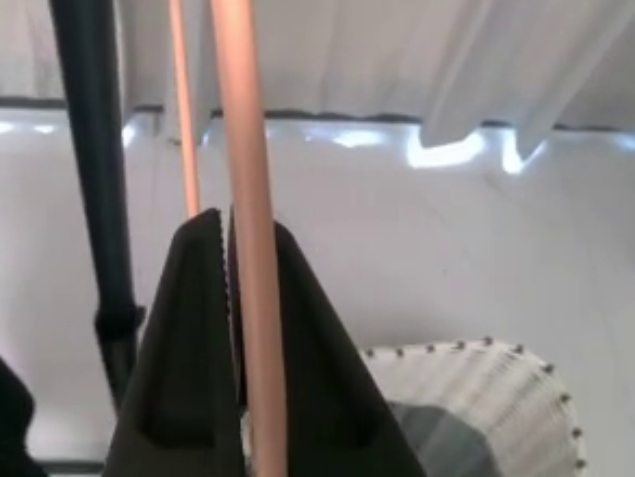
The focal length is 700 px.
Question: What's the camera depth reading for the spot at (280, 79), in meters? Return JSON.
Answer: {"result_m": 1.33}

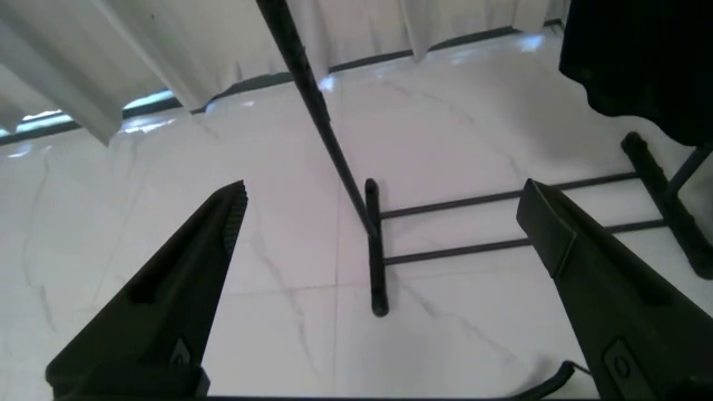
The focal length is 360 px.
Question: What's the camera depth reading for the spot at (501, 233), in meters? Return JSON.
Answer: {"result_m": 0.92}

